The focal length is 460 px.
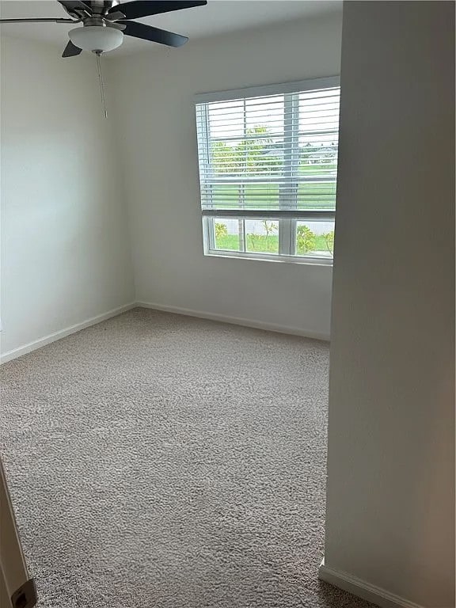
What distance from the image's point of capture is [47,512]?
202 cm

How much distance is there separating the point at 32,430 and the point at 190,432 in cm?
92

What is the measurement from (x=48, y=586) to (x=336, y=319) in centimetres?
143

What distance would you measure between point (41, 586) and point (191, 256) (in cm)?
300

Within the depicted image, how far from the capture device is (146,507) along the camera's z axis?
204 cm

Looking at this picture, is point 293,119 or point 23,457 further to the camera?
point 293,119

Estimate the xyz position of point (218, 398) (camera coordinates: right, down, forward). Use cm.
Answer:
(-6, 60, 292)

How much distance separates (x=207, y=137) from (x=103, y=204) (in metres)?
1.15

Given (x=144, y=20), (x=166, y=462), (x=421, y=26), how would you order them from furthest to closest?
(x=144, y=20) → (x=166, y=462) → (x=421, y=26)

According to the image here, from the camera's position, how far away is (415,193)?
1.14 meters

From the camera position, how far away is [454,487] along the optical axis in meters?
1.27

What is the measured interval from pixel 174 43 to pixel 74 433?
2131mm

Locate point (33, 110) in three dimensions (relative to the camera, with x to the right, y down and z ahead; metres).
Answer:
(-1.49, -1.48, 3.51)

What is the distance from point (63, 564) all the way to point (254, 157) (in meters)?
3.06

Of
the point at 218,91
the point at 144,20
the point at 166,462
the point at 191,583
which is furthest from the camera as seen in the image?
the point at 218,91

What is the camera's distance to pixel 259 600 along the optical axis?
5.27 ft

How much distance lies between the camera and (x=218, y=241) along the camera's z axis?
418 cm

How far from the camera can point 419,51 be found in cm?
105

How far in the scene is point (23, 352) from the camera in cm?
371

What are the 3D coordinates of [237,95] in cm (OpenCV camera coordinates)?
(7, -164, 361)

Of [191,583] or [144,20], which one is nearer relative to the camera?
[191,583]

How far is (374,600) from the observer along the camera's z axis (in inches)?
61.4
